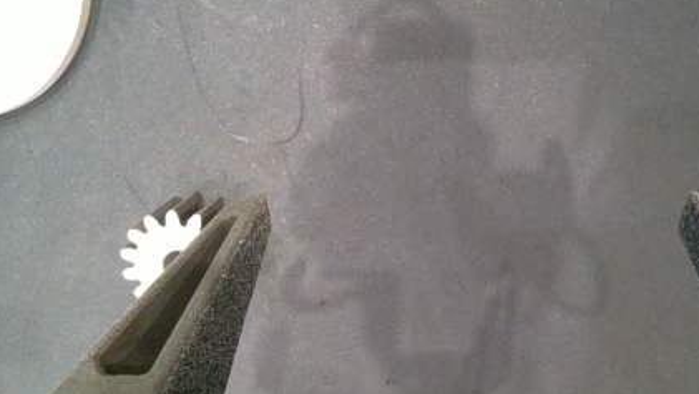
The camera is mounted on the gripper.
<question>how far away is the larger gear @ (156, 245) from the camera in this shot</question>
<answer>~23.6 centimeters</answer>
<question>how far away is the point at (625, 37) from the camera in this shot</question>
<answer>~22.3 centimeters</answer>
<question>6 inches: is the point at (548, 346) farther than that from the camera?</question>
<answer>Yes</answer>
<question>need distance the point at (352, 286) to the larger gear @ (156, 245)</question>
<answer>~9.0 centimeters</answer>
